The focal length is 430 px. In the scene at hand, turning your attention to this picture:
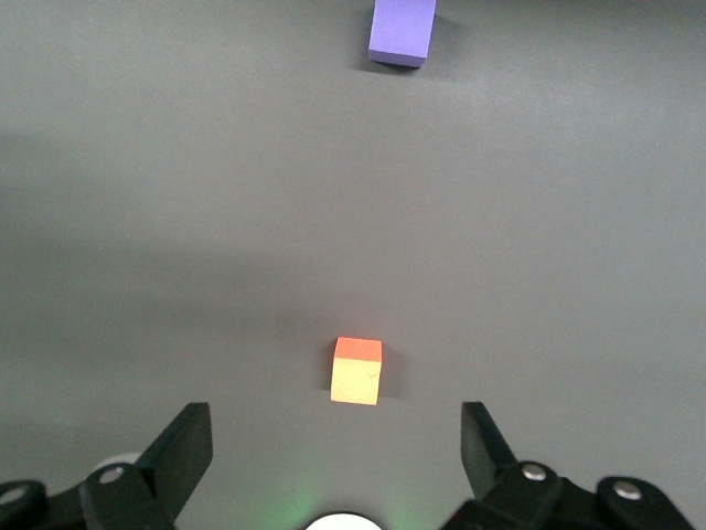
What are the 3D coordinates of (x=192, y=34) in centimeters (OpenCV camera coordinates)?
(-19.1, -27.1, 49.5)

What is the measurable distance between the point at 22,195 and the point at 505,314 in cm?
65.4

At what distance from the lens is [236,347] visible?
1.954ft

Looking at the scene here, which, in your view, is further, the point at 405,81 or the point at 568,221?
the point at 568,221

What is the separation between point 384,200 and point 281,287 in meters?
0.178

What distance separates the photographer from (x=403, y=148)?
519 mm

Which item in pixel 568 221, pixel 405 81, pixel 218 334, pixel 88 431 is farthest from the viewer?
pixel 88 431

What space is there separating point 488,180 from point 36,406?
0.723 metres

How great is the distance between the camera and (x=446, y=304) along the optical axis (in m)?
0.568

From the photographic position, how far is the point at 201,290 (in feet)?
1.891

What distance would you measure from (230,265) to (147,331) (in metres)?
0.159

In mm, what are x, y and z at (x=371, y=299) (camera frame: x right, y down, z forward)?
(20, 44, 570)

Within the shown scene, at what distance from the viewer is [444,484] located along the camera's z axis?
0.641 meters

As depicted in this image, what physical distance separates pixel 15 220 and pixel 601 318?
78.9cm

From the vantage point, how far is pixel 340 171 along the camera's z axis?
0.529 m

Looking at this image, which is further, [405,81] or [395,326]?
[395,326]

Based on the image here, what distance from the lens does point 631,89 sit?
491 millimetres

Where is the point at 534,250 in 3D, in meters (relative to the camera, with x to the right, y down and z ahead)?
(0.228, -0.021, 0.544)

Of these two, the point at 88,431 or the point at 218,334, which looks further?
the point at 88,431

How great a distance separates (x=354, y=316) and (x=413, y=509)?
0.330 meters

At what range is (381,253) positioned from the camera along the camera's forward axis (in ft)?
1.815

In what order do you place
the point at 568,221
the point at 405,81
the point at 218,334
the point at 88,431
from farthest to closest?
the point at 88,431, the point at 218,334, the point at 568,221, the point at 405,81

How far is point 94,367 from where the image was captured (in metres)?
0.613
